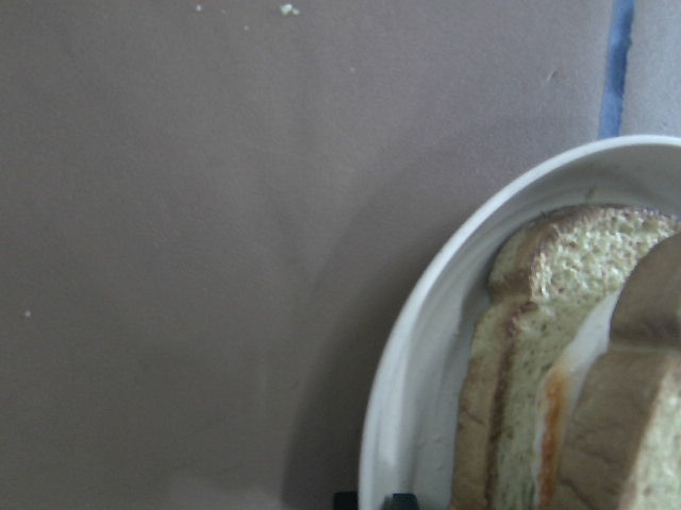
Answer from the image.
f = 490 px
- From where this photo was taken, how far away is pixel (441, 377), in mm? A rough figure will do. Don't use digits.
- One hundred sixty millimetres
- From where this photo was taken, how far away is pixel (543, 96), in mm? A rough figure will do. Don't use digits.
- One hundred seventy-two millimetres
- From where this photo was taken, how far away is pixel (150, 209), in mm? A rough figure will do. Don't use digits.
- One hundred thirty-six millimetres
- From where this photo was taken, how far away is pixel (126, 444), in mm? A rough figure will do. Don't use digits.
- One hundred thirty-seven millimetres
